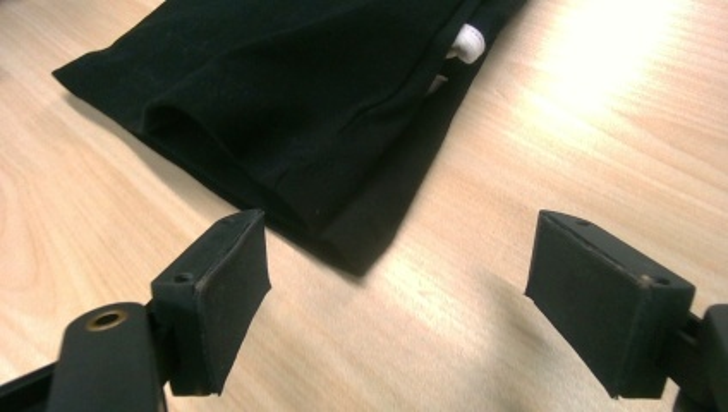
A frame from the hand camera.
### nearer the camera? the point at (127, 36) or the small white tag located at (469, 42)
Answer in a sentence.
Between the point at (127, 36) and the small white tag located at (469, 42), the one that comes first in depth is the small white tag located at (469, 42).

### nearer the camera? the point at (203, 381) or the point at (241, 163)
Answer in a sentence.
Between the point at (203, 381) and the point at (241, 163), the one that comes first in depth is the point at (203, 381).

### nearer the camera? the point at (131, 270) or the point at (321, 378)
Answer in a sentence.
Between the point at (131, 270) and the point at (321, 378), the one that comes first in depth is the point at (321, 378).

